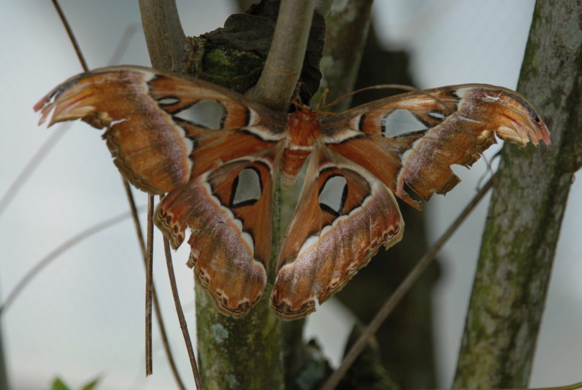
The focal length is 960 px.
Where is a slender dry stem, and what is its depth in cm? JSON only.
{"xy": [149, 284], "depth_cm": 41.1}
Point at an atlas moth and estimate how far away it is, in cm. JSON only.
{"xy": [267, 146], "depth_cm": 41.9}
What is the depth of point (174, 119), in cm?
39.3
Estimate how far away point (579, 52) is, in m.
0.449
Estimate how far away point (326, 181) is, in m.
0.436
